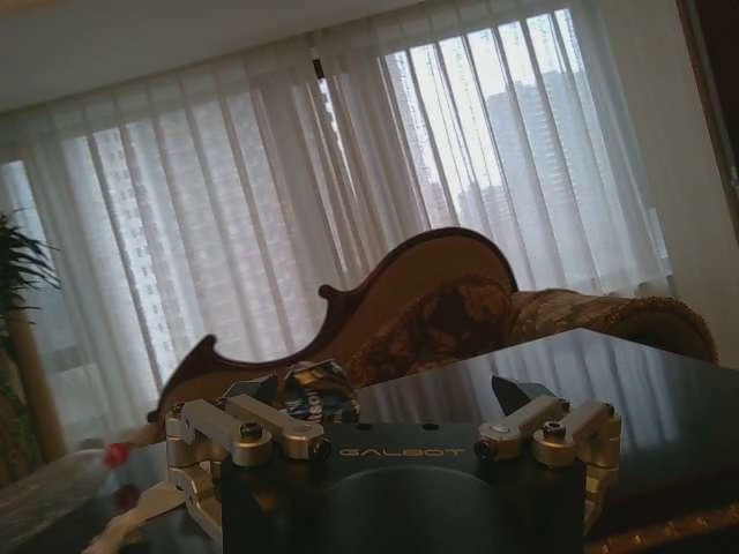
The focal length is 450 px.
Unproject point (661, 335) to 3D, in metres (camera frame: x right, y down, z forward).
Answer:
(0.737, 0.137, 1.106)

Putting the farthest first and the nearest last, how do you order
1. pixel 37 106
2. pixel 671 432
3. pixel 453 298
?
pixel 37 106 > pixel 453 298 > pixel 671 432

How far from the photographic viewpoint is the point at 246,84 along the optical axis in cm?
253.4

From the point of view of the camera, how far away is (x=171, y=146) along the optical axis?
252.4cm

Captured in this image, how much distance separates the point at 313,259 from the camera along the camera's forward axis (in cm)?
255.0

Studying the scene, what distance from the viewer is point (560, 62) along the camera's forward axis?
258.9cm

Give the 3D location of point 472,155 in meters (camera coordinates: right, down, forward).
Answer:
(0.630, -0.718, 2.591)

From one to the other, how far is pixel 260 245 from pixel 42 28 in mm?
1301

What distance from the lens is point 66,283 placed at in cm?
252.5

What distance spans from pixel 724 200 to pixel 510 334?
0.983m

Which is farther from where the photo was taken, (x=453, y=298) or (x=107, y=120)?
(x=107, y=120)

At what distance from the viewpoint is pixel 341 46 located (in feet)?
8.452

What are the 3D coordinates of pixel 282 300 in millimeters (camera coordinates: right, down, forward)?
(-453, 116, 2544)

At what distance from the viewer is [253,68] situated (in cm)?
253.5

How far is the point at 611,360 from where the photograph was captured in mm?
579

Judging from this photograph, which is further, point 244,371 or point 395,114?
point 395,114

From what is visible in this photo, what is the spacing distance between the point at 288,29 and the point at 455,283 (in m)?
1.582

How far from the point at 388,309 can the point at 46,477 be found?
1460mm

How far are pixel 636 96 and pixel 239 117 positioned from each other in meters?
1.998

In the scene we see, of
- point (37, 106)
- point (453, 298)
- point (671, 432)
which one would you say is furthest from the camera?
point (37, 106)

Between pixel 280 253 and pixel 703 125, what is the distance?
2002mm

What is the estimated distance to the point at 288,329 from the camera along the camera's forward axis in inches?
100.26
